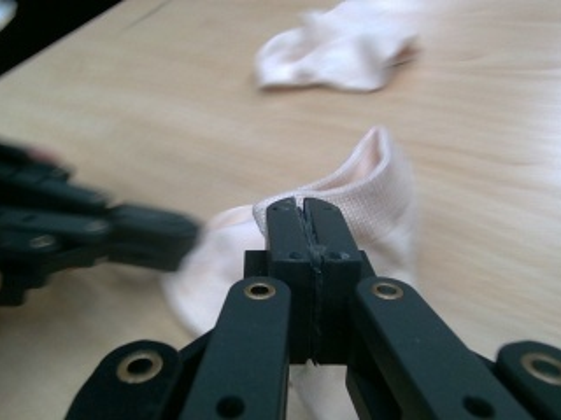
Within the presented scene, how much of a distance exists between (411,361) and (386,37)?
24.9 centimetres

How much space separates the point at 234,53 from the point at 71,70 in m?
0.171

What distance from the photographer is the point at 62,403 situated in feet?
0.505

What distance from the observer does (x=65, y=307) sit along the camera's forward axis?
185 mm

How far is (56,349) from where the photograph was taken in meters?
0.171

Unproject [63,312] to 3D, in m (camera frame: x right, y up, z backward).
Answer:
(-0.106, -0.050, -0.183)

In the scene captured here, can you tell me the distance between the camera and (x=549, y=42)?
252mm

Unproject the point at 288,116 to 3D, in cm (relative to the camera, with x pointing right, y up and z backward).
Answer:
(0.5, 6.2, -25.2)

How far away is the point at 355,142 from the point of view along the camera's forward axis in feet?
0.736

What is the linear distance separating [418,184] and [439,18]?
7.01 inches

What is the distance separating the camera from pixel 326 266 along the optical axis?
0.077 m

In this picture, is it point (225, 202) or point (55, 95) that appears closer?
point (225, 202)

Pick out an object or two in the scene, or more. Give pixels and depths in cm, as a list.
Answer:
- sock (376,200): 14.1 cm

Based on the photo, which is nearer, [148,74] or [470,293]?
[470,293]

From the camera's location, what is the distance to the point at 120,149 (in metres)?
0.265

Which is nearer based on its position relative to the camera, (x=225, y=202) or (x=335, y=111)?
(x=225, y=202)

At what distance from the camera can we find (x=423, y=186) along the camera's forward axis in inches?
7.65

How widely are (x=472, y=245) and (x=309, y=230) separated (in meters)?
0.107
